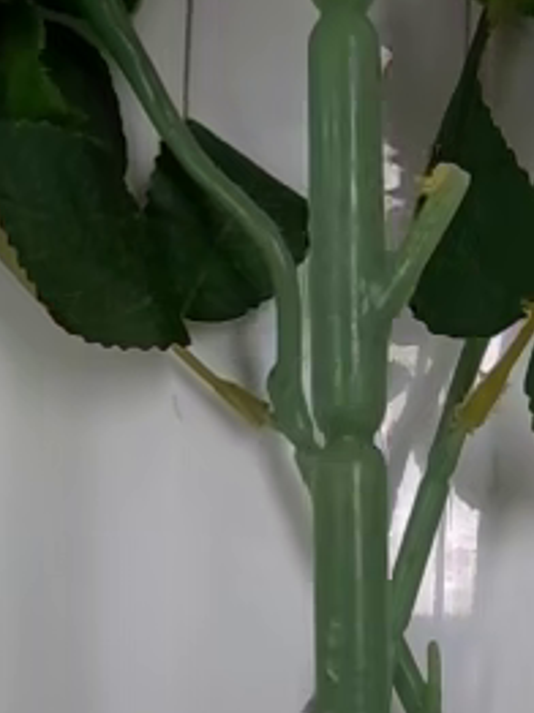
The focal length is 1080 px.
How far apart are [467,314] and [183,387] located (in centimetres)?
6.2

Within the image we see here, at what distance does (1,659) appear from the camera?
0.649ft

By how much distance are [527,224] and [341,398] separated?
0.081 meters

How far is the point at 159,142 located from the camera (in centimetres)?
20.5

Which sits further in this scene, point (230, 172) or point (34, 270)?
point (230, 172)

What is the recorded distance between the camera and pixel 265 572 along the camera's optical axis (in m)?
0.205

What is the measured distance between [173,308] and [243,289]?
0.015 meters

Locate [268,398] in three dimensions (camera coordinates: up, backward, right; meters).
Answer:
(-0.009, -0.209, 0.000)

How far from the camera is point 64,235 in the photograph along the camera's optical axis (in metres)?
0.182

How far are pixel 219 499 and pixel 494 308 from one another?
0.222ft

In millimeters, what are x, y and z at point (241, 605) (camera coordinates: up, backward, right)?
(-48, -204, -5)

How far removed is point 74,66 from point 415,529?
0.100m

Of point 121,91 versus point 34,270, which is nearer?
point 34,270

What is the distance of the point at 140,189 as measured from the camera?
0.208 meters

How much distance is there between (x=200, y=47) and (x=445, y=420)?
0.087 m

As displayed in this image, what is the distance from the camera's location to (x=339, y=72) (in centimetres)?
9.8

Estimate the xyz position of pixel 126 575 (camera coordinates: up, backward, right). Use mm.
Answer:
(-42, -203, -27)

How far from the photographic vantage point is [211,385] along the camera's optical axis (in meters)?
0.210

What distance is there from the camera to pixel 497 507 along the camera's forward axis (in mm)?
211

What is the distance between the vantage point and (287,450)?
20.9cm
